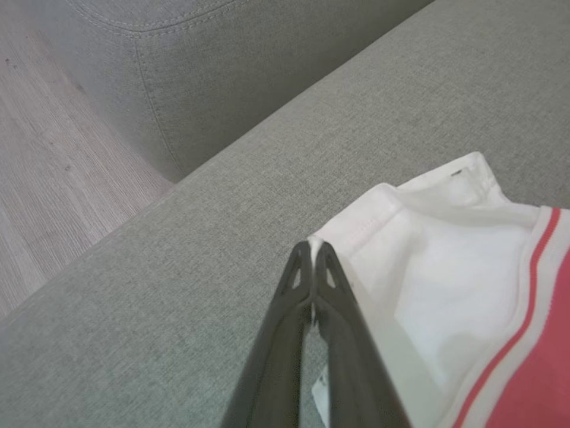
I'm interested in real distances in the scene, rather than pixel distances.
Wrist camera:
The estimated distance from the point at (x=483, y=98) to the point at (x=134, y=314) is 23.3 centimetres.
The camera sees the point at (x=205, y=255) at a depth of 15.1 centimetres.
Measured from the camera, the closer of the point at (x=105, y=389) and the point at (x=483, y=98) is the point at (x=105, y=389).
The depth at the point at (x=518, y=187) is 14.5 centimetres.
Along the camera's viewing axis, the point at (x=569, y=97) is 16.6 centimetres out.
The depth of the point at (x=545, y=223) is 12.5 centimetres.
